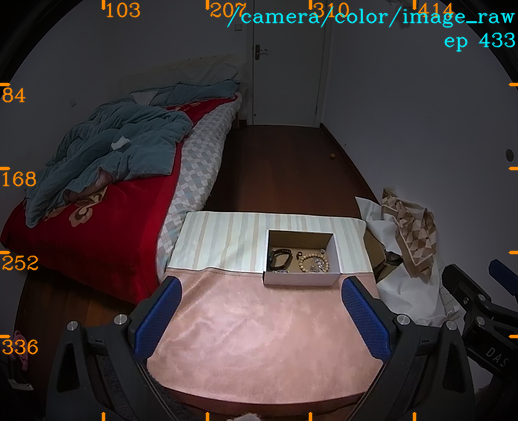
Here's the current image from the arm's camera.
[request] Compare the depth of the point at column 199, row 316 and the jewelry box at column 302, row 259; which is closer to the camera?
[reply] the point at column 199, row 316
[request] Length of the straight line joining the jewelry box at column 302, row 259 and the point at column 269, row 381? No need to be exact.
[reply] around 32 cm
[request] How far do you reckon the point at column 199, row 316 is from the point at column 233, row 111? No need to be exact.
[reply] around 150 cm
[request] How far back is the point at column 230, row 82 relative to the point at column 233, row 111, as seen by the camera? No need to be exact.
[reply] around 27 cm
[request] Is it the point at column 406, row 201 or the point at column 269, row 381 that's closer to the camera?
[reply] the point at column 269, row 381
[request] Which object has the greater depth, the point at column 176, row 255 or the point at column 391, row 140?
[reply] the point at column 391, row 140
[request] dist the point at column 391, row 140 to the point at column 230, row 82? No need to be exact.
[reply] around 163 cm
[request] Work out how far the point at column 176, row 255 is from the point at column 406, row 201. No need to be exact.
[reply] around 114 cm
